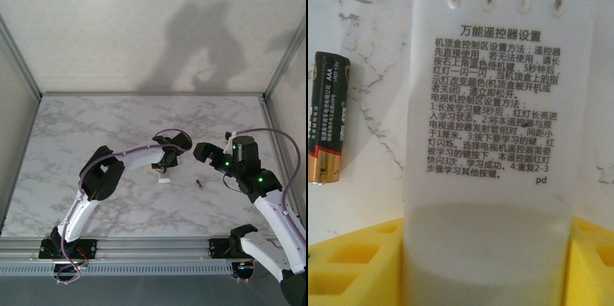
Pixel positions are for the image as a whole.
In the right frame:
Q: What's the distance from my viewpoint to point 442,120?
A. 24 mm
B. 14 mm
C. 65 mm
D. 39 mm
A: C
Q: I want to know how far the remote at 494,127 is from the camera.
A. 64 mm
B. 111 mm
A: A
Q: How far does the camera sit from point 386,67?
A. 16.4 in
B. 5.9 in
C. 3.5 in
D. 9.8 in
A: C
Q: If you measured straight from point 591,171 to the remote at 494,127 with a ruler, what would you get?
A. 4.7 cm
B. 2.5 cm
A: A
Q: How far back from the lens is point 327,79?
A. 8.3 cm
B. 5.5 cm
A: A
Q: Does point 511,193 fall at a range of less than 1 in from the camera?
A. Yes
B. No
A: B
